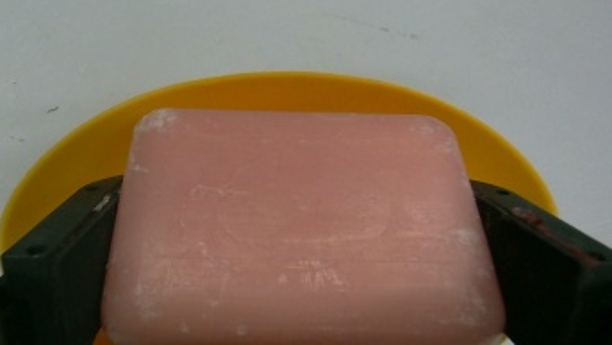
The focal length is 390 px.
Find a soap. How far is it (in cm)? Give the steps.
Location: (300, 247)
Opposite edges: (114, 230), (483, 235)
Apparent size = √((483 - 114)² + (235 - 230)²) = 369 px
Physical size ≈ 7.2 cm
Distance from the camera = focal length × physical size / apparent size = 390 × 7.2 / 369 = 7.6 cm
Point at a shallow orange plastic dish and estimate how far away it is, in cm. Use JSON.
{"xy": [84, 159], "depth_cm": 9.3}
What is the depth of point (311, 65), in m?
0.168
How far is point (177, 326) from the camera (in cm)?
6.6
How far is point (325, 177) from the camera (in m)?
0.078
